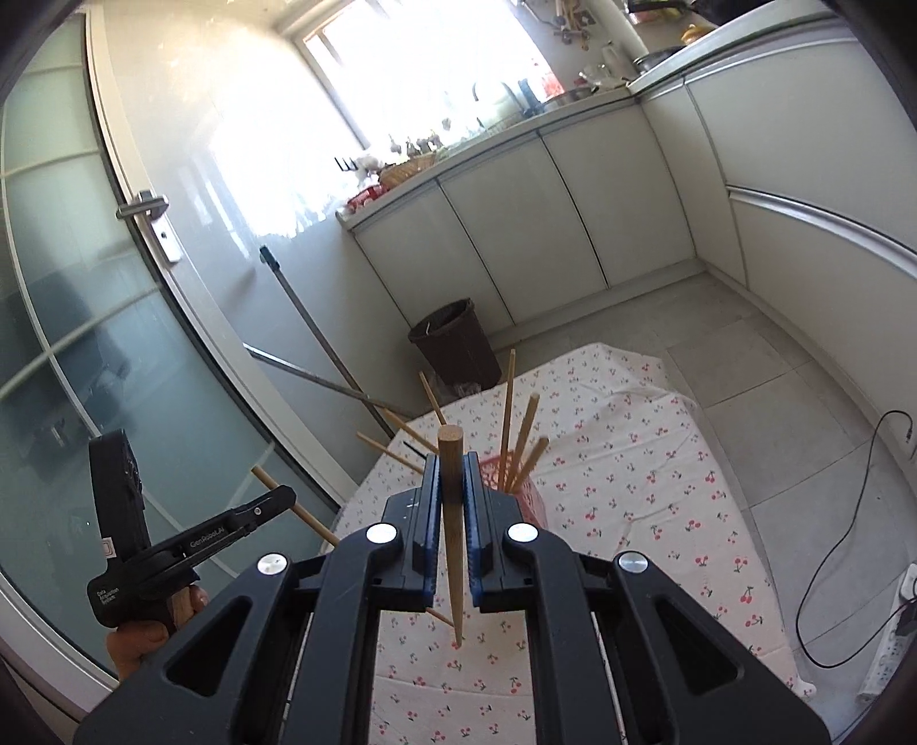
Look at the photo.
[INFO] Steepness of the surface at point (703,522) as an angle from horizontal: 0°
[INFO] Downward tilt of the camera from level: 25°
